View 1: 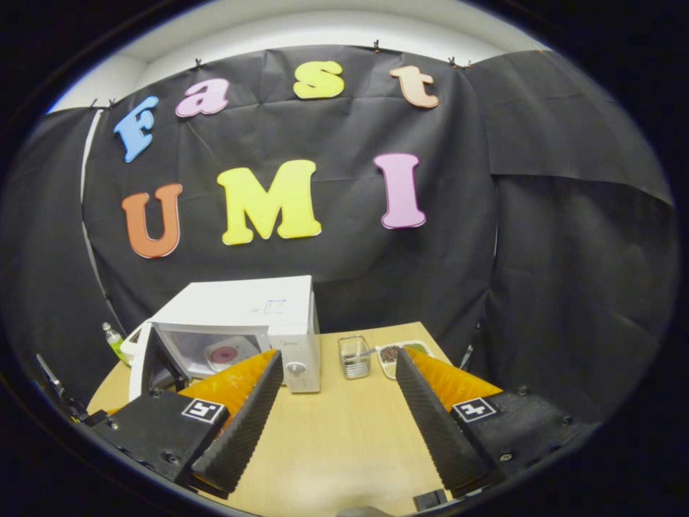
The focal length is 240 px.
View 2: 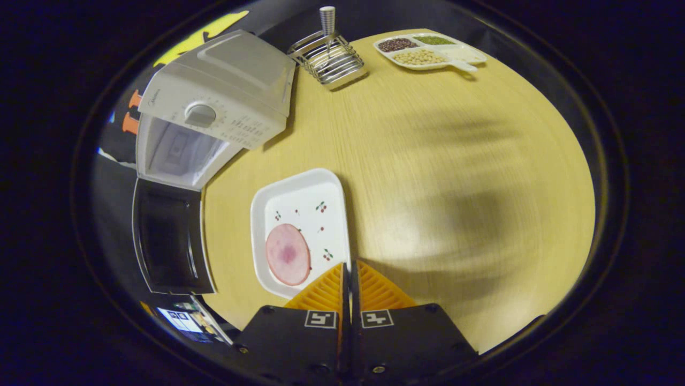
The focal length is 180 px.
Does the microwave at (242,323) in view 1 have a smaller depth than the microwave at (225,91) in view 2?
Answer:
no
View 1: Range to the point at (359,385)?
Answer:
505 mm
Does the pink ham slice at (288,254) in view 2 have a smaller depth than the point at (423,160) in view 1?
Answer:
yes
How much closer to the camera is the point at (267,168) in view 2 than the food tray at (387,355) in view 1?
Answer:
351 mm
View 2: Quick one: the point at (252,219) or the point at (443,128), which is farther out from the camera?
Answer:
the point at (252,219)
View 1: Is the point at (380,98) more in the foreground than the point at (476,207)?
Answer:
yes
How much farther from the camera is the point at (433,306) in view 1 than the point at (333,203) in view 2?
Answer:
755 mm
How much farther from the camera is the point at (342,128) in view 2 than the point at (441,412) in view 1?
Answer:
128 mm
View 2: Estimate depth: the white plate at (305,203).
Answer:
189 mm
